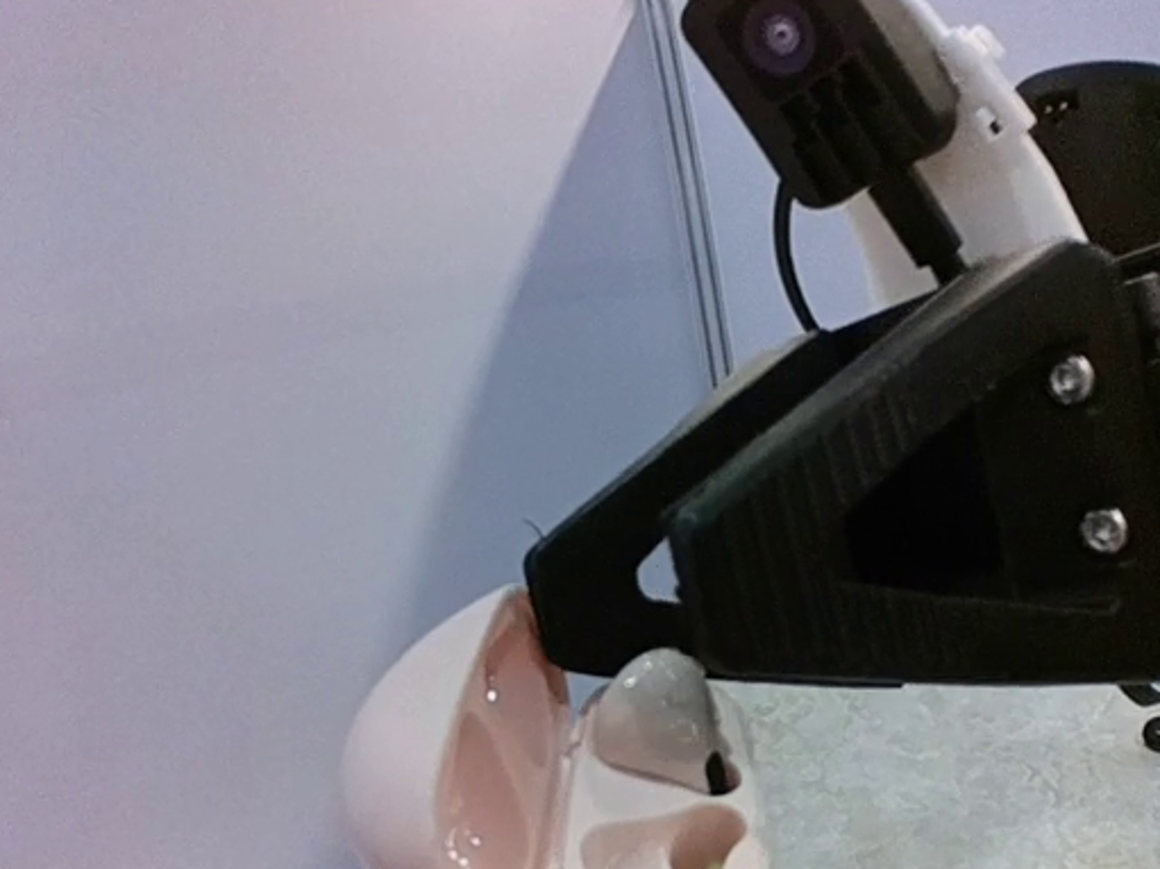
Find the true width of the earbud. (Unit: mm) Answer in JSON.
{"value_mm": 14}
What is the distance between the pink case at x=491, y=822 and the earbud at x=652, y=722, measured point to point? (Unit: mm) Answer in JSON.
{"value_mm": 23}
At what distance from the camera does the pink case appear? (Unit: mm) Answer in JSON.
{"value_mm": 67}
